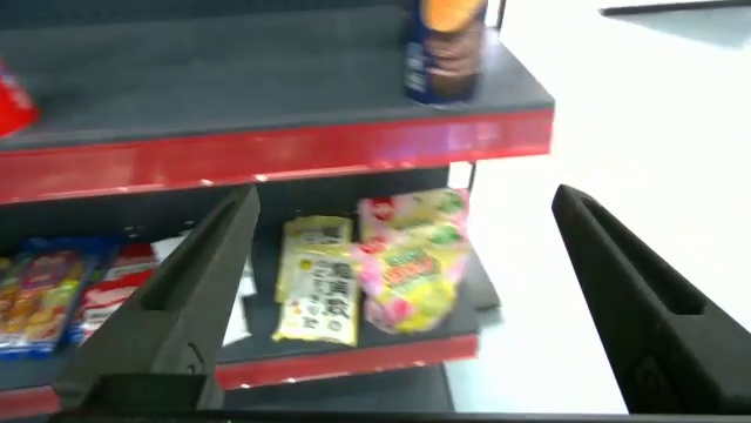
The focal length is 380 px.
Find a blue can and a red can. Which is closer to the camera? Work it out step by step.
Blue can: pixel (447, 21), depth ≈ 28.5 cm
Red can: pixel (19, 113), depth ≈ 31.5 cm
Compare the depths: 28.5 < 31.5
Closer: blue can
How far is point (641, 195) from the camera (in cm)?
170.3
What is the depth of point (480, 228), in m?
1.557
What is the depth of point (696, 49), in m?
2.547
